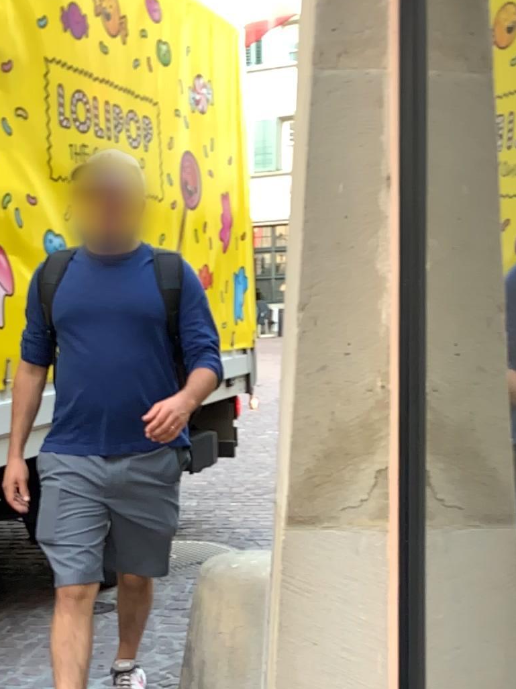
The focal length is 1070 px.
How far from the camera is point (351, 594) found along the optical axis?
210cm

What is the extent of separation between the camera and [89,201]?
9.94 feet

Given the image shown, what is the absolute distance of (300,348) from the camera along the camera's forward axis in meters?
2.19

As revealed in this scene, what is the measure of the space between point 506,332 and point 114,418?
1250mm

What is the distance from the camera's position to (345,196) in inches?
83.9

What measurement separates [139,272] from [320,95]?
0.94 m

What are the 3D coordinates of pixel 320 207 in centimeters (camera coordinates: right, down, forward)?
(13, -27, 216)

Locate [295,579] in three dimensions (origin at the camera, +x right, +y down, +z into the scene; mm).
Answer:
(74, 469, 2099)

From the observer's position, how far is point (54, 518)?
286cm

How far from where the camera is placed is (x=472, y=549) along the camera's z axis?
6.84 feet

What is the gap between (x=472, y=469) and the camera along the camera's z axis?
2084 mm

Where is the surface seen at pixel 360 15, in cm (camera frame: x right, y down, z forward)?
(20, -64, 214)

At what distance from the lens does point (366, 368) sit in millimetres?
2100

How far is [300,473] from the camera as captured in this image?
213 centimetres
